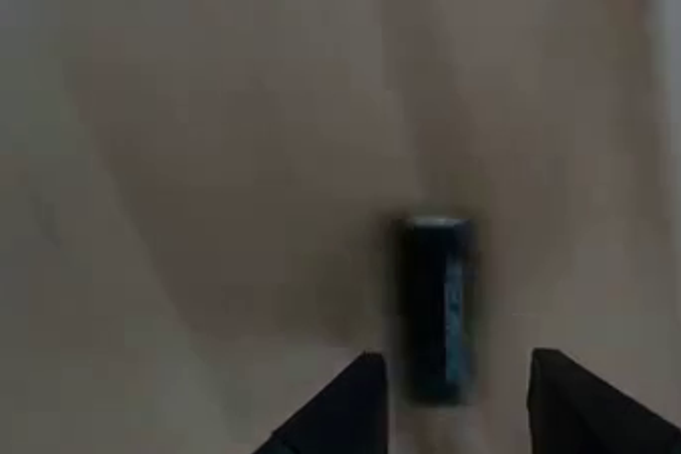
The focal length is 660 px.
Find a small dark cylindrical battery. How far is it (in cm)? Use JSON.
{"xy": [432, 238], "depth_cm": 11.0}
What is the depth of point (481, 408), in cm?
12.6
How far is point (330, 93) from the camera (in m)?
0.099
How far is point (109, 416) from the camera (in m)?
0.112
